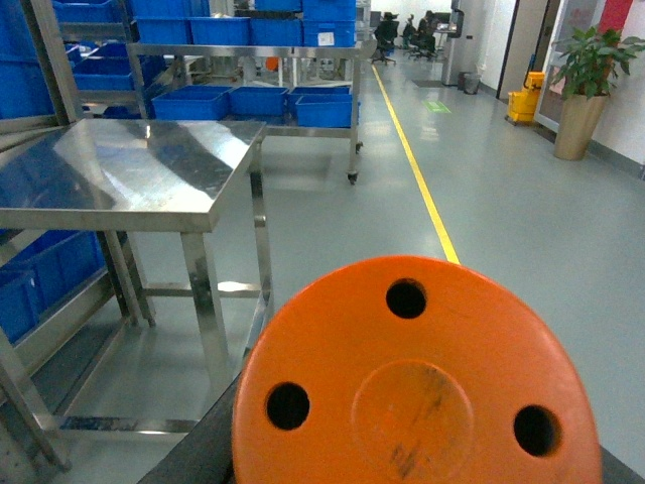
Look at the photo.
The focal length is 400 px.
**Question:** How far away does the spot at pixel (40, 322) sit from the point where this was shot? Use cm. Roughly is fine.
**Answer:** 116

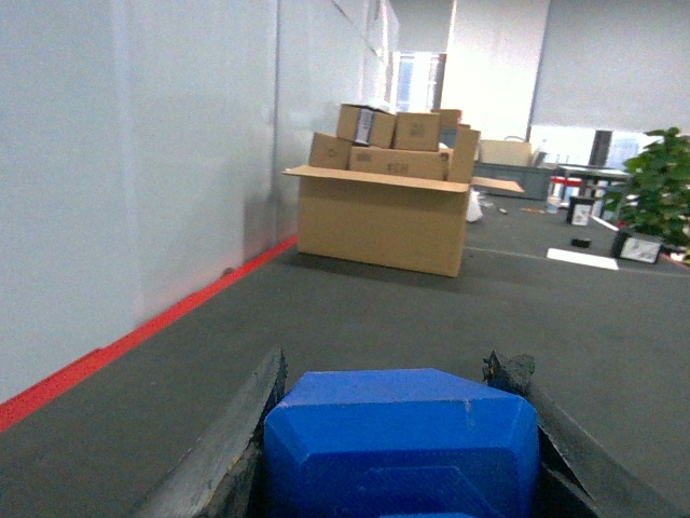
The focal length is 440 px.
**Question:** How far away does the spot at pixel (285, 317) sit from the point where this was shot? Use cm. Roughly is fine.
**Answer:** 86

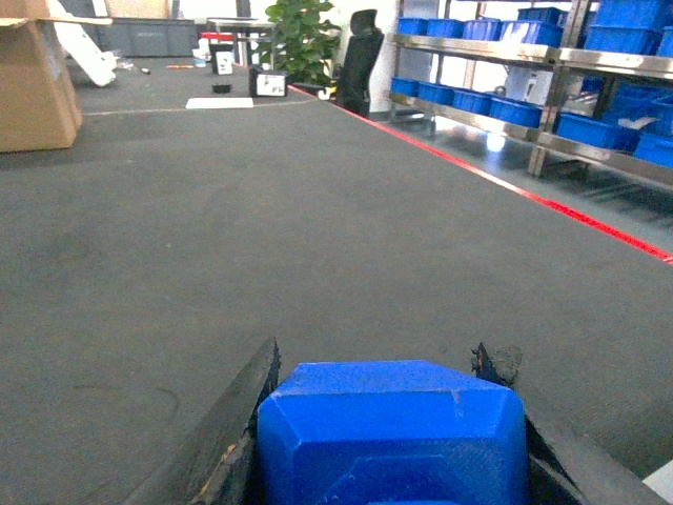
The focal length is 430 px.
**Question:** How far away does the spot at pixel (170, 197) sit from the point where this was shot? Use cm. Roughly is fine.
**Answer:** 74

